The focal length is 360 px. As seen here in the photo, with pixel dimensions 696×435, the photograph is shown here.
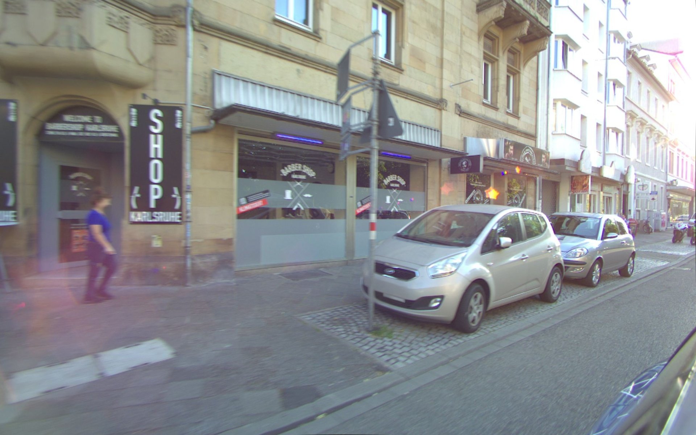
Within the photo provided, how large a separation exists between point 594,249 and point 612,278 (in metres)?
1.61

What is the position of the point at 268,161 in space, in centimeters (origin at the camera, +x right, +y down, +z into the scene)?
(-271, -180, 1305)

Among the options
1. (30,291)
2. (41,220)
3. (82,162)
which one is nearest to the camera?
(30,291)

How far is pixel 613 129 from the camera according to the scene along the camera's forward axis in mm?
21298

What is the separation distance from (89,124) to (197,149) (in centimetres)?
189

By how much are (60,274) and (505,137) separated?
11.9m

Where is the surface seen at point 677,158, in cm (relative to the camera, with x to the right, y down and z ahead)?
(3306, -518, 3560)

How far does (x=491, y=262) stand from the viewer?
4.81m

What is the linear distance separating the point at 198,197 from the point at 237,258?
133 cm

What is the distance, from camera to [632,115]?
24.5m

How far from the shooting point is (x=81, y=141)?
6.62 m

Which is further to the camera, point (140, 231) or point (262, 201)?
point (262, 201)

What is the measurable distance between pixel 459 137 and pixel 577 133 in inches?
402

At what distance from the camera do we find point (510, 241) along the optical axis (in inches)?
197

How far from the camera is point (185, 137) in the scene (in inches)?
249

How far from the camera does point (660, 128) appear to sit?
29628 millimetres

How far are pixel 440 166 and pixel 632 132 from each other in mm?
22773

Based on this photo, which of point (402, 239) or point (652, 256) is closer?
point (402, 239)

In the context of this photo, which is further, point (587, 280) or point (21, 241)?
point (587, 280)

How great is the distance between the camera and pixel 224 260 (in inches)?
264

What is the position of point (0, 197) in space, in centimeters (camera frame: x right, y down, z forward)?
(-567, -25, 594)

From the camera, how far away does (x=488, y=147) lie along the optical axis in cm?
1197

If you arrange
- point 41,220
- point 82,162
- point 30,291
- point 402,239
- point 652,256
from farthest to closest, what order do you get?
point 652,256 > point 82,162 > point 41,220 > point 30,291 > point 402,239
